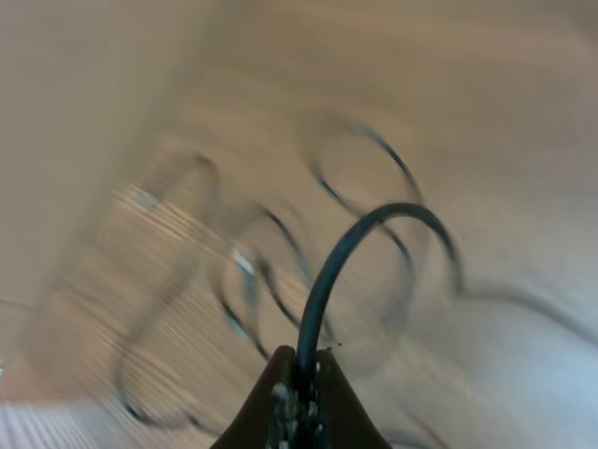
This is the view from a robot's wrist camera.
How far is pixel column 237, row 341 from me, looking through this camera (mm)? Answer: 445 mm
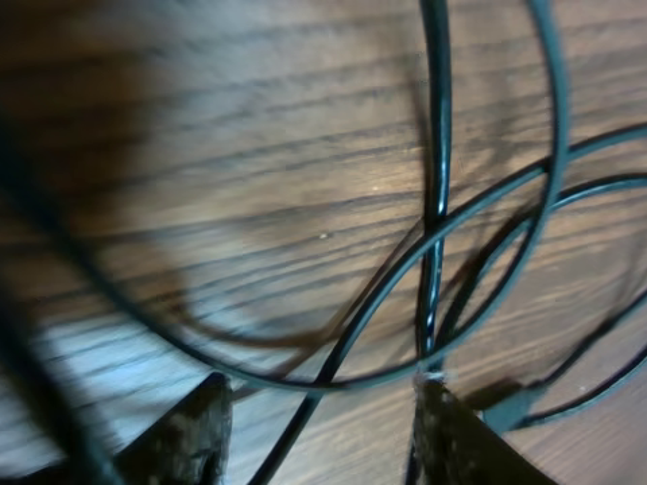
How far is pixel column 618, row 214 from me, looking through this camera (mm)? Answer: 169 mm
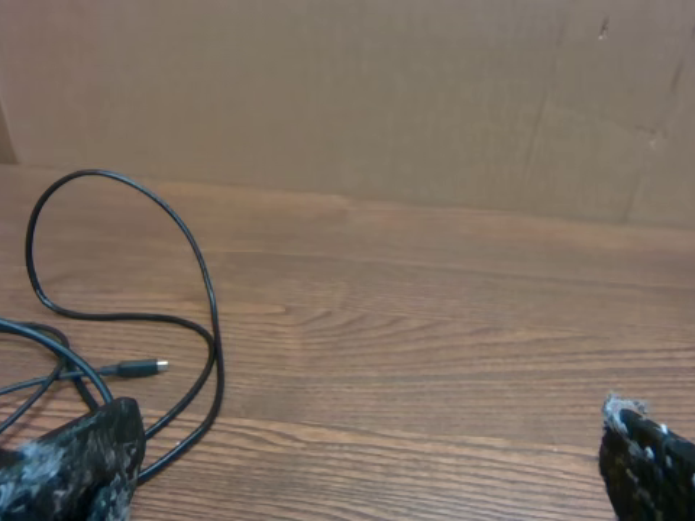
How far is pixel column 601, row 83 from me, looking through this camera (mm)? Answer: 527 mm
